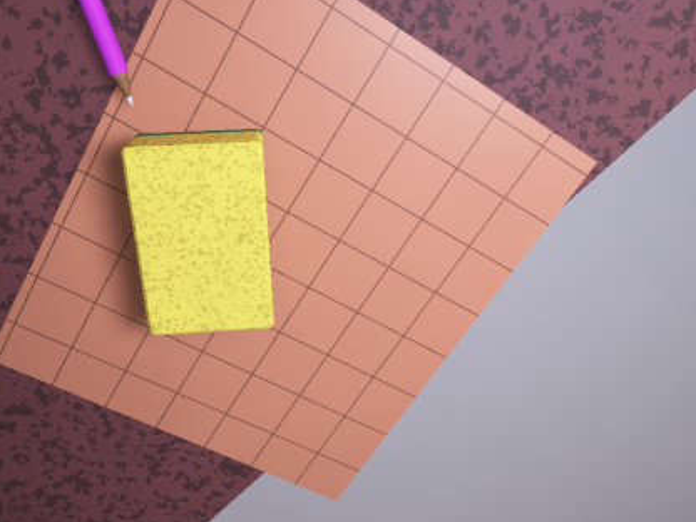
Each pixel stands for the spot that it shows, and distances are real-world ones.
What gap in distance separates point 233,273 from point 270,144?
0.258 ft

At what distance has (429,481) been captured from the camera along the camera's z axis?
1.429 m

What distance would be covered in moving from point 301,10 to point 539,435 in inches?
50.37

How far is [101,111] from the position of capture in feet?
1.138

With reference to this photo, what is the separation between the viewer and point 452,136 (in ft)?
1.235

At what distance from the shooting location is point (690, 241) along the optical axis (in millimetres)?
1257

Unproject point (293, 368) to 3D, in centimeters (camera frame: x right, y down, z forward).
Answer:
(-3.8, 7.4, 42.9)

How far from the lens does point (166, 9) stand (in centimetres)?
32.9

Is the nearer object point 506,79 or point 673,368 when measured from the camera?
point 506,79

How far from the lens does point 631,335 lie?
1331 millimetres

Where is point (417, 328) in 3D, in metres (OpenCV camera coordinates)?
(0.047, 0.046, 0.427)

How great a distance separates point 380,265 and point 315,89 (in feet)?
0.390

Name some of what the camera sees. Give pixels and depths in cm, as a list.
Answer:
- sponge [201,230]: 34.3 cm
- pen [94,12]: 31.6 cm

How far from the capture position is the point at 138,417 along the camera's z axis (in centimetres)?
43.0

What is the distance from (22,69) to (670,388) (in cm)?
143.9

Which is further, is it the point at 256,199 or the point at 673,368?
the point at 673,368

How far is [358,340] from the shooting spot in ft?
1.397
